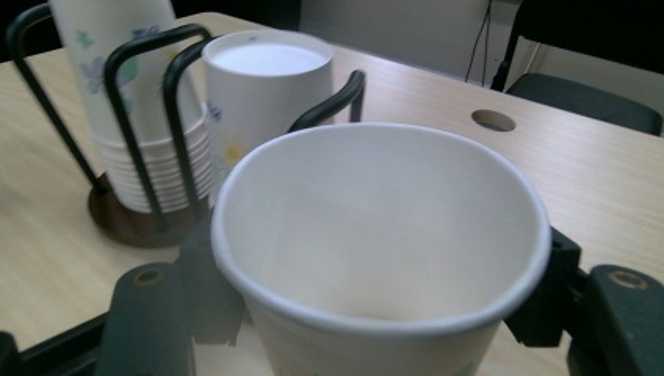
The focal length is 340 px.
[request] Where along the depth axis is point column 66, row 43, counting from the camera? In metres, please. Return JSON.
[reply] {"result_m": 0.172}
[request] Using depth, how far is point column 66, row 43 from point column 292, row 237? In metres, please. Return JSON.
[reply] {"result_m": 0.171}
[request] camera to point column 292, row 237 longer than camera to point column 304, row 47? Return JSON.
[reply] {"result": false}
[request] Distance, point column 104, row 140 to point column 90, row 36? In metres, please. Return JSON.
[reply] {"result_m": 0.059}
